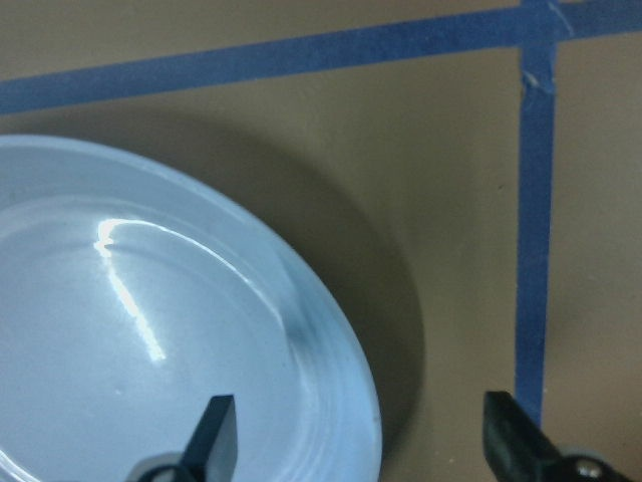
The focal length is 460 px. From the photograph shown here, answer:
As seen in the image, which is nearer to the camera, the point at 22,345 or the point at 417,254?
the point at 417,254

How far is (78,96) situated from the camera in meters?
0.145

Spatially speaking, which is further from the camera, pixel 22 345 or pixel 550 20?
pixel 22 345

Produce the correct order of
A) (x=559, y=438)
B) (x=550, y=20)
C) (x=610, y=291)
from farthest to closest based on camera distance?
1. (x=559, y=438)
2. (x=610, y=291)
3. (x=550, y=20)

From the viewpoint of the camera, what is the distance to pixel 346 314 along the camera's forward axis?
0.163 m

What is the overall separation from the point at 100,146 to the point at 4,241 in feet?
0.196

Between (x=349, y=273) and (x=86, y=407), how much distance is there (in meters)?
0.120

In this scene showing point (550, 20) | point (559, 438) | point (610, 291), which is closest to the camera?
point (550, 20)

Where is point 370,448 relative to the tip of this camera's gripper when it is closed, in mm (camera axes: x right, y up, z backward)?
(4, -13, -1)

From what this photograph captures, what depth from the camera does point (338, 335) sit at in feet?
0.506

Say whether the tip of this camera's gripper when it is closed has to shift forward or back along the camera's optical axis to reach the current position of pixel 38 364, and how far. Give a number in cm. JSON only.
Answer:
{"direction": "forward", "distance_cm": 2.0}

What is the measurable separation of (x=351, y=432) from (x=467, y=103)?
0.118 meters

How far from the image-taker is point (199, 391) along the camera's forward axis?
177mm

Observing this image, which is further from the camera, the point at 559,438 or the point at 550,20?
the point at 559,438

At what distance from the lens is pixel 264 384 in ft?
0.569

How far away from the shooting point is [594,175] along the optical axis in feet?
0.459

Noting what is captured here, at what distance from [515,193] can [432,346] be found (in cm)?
6.0

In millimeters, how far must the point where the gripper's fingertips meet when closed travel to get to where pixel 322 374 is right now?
18

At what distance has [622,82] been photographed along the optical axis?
13.1 cm

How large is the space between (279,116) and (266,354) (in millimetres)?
84

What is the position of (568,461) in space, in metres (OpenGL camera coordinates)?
(0.056, -0.052, -0.108)

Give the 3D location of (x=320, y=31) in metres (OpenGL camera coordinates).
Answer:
(-0.002, 0.059, -0.133)

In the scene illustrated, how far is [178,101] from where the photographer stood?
14.3cm

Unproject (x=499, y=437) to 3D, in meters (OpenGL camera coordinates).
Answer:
(0.050, -0.059, -0.136)

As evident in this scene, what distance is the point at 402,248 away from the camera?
0.501 feet

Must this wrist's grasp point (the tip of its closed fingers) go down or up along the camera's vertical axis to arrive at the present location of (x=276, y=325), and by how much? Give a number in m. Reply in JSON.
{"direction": "up", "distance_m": 0.029}

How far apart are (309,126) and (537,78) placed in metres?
0.067
